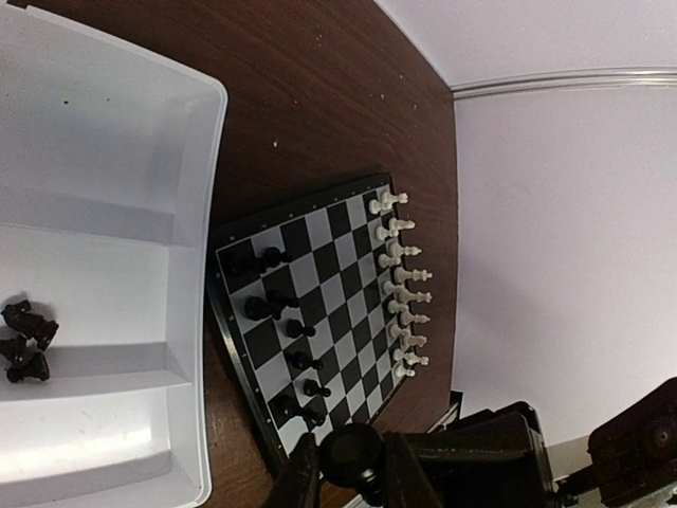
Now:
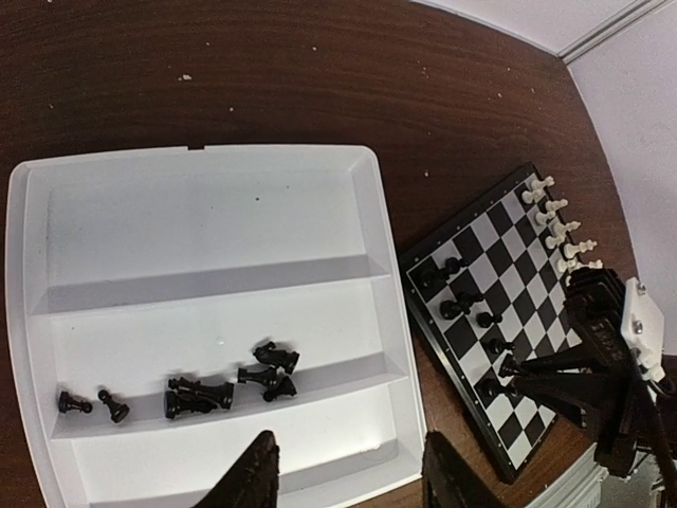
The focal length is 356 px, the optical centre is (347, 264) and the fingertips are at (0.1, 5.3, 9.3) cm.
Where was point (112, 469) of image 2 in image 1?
out of view
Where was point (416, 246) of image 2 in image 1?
[236, 221]
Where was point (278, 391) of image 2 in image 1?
[26, 370]
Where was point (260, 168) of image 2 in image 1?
[85, 64]
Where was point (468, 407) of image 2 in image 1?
[258, 424]
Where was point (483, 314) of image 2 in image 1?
[294, 322]
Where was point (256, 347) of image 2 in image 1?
[7, 304]
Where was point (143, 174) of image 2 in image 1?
out of view
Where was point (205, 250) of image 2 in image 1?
out of view
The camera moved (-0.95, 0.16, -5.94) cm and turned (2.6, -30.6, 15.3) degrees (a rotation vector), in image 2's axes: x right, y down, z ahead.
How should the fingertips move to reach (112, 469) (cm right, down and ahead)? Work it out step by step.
Match in image 1: out of view, so can't triangulate
Depth by eye ~ 18.8 cm
Right of the camera ~ -16.9 cm
Down from the camera ~ 14.7 cm
Offset = (right, down, depth) - fingertips = (-16.9, 14.7, 18.8) - (0.1, 5.3, 9.3) = (-17.0, 9.4, 9.5) cm
Is that point where the fingertips would close? no
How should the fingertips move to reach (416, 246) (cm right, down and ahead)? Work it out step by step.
Match in image 1: (236, 221)
Lens distortion: small
Without the rotation = (236, 221) rotated by (-2.6, 30.6, -15.3) degrees = (424, 243)
Disparity in x = 424 - 416 = 8 px, too small to triangulate
Depth by eye ~ 31.0 cm
Right of the camera = (x - centre x) * depth / focal length = (416 - 347) * 31.0 / 356 = 6.0 cm
Down from the camera = (y - centre y) * depth / focal length = (246 - 264) * 31.0 / 356 = -1.6 cm
Offset = (right, down, depth) - fingertips = (6.0, -1.6, 31.0) - (0.1, 5.3, 9.3) = (5.9, -6.9, 21.7) cm
Is that point where the fingertips would close? no
